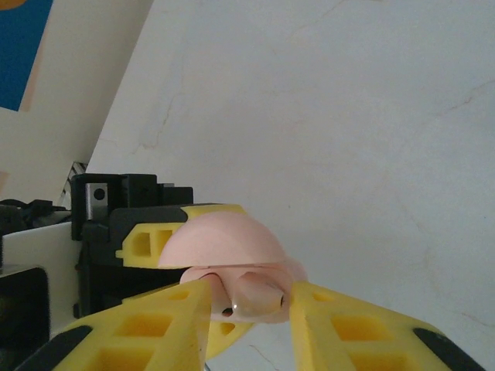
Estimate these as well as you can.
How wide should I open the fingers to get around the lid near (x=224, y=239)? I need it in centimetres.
I'd say 1.8 cm.

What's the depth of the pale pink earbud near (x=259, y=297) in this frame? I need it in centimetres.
Maybe 9.0 cm.

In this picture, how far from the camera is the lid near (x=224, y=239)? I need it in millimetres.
Looks like 96 mm.

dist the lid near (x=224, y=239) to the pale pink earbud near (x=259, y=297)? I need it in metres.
Straight line: 0.020 m.

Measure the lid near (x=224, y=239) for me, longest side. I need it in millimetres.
Maybe 37 mm.

